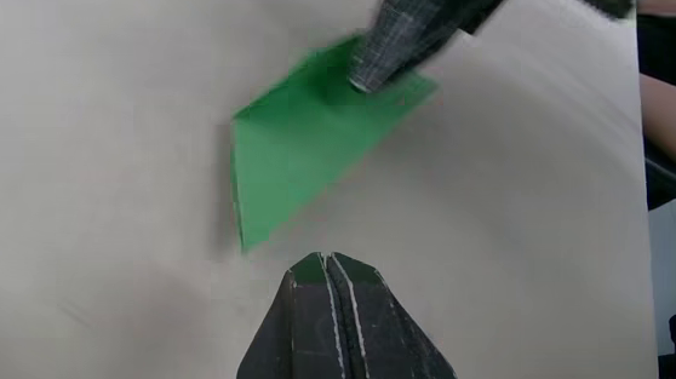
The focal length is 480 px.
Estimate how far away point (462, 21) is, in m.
0.17
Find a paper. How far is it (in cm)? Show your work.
Pixel: (310, 126)
Endpoints: (272, 88), (344, 172)
Span in the image = √((344 − 272)² + (172 − 88)²) = 111 px
Real span ≈ 4.9 cm
Depth = focal length × real span / span in the image = 480 × 4.9 / 111 = 21.2 cm
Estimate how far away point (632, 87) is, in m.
0.37
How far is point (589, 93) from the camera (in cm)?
33.4
